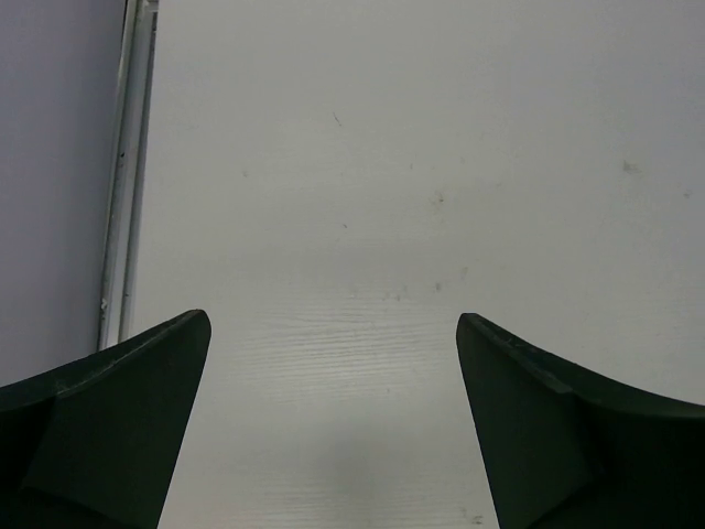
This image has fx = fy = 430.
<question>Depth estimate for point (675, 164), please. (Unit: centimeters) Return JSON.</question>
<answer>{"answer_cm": 42}</answer>
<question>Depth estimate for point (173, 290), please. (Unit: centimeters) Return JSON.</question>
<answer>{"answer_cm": 39}</answer>
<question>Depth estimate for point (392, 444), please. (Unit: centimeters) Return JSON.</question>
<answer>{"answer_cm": 35}</answer>
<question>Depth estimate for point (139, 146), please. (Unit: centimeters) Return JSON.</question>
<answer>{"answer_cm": 44}</answer>
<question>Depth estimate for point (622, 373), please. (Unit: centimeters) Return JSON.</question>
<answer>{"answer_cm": 37}</answer>
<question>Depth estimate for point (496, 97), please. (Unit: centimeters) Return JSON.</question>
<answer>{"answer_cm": 44}</answer>
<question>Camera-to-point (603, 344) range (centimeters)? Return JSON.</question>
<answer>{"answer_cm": 37}</answer>
